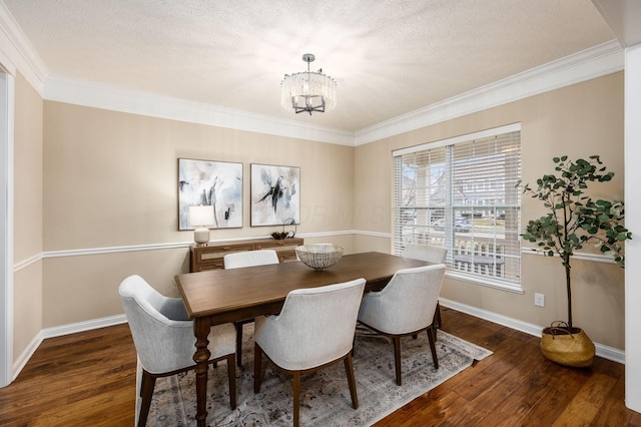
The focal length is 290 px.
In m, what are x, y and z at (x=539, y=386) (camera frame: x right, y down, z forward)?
(1.61, 1.27, 2.10)

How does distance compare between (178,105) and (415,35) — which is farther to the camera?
(178,105)

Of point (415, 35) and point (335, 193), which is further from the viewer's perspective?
point (335, 193)

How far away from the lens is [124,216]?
129 inches

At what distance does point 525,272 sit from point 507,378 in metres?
1.25

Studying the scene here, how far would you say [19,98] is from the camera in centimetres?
238

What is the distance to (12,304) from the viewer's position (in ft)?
7.38

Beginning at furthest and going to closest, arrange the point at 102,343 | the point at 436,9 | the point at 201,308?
the point at 102,343 → the point at 436,9 → the point at 201,308

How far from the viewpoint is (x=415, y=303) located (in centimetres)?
211

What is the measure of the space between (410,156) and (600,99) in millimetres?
2101

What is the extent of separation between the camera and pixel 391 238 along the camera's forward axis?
449 cm

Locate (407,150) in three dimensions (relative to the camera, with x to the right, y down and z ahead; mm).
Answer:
(1287, -930, 4242)

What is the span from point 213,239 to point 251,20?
105 inches

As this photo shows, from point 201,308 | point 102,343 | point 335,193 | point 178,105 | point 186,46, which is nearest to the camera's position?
point 201,308

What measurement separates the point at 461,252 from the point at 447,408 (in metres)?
2.17

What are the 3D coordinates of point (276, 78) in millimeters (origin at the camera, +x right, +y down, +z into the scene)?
(-451, -1394, 2955)

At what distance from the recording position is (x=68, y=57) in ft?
8.39

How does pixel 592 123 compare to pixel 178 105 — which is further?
pixel 178 105

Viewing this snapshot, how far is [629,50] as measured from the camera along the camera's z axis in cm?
181

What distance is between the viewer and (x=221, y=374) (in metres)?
2.25

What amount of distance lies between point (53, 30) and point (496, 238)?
452 centimetres

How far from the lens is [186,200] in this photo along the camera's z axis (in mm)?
3609

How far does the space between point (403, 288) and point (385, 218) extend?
104 inches
